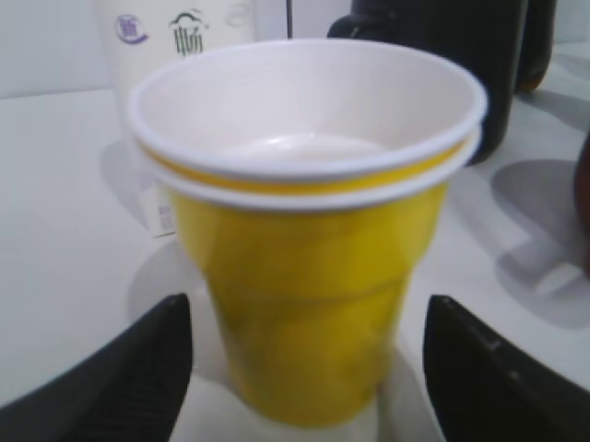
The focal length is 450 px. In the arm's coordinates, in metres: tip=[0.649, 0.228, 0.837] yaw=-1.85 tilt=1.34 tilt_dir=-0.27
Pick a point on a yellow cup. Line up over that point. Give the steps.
Yellow cup: at (309, 240)
Spot straight below the gripper: (306, 385)
Offset right in the picture ≈ 0.001 m
Offset up in the picture ≈ -0.019 m, ignoring height (the point only appears above the landing spot because of the viewpoint)
Picture right, in the arm's axes = (cos(yaw), sin(yaw)) = (cos(-1.85), sin(-1.85)) = (-0.276, -0.961)
Picture up, in the arm's axes = (-sin(yaw), cos(yaw)) = (0.961, -0.276)
Move = offset right × picture right + offset up × picture up = 0.001 × (-0.276, -0.961) + (-0.019) × (0.961, -0.276) = (-0.019, 0.004) m
Target = tip + move = (0.649, 0.228) + (-0.019, 0.004) = (0.630, 0.232) m
Length of the move = √((-0.019)² + 0.004²) = 0.019 m
Lined up before moving (within 0.02 m)? 0.019 < 0.02, so yes
